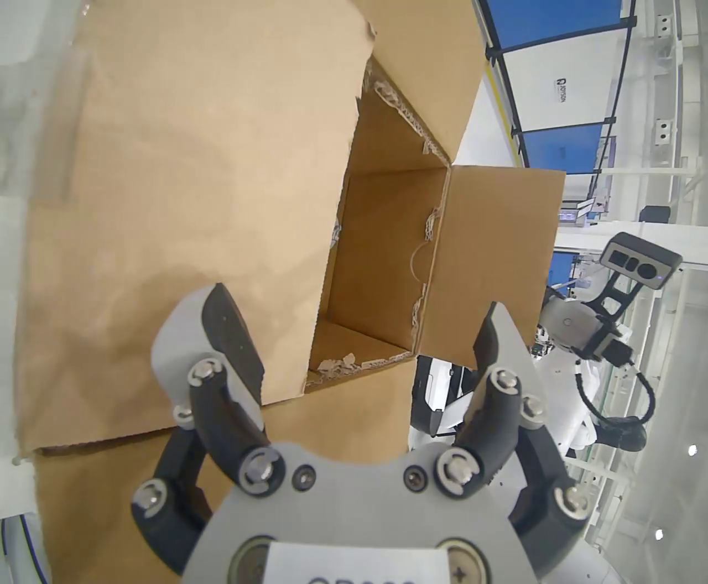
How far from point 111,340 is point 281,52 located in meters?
0.14

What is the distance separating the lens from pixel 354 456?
231 millimetres

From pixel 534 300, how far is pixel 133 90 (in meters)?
0.32

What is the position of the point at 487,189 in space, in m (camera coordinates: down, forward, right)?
(-0.113, 0.290, 0.142)

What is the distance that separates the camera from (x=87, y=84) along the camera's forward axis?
7.3 cm

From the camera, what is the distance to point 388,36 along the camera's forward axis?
176mm

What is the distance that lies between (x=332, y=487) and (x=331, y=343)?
0.24 m

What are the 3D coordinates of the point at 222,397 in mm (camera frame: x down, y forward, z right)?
(30, 75, -40)

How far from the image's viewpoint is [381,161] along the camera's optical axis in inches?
12.92

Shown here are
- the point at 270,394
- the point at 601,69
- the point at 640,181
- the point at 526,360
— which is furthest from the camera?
the point at 640,181

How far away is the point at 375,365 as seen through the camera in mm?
265

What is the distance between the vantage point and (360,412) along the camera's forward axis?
23.5cm

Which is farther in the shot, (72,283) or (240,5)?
(240,5)

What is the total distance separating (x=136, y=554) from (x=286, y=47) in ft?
0.80

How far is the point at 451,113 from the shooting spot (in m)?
0.27

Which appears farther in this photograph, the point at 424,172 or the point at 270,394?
the point at 424,172

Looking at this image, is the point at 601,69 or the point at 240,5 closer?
the point at 240,5

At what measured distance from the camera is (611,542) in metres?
3.43

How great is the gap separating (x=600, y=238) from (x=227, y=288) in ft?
19.80

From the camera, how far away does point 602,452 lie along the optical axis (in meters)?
3.89

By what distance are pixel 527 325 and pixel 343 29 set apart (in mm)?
288

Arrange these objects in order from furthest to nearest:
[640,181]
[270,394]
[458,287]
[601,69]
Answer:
[640,181], [601,69], [458,287], [270,394]

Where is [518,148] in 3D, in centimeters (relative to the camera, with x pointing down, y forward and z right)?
(-208.2, 371.8, 230.0)
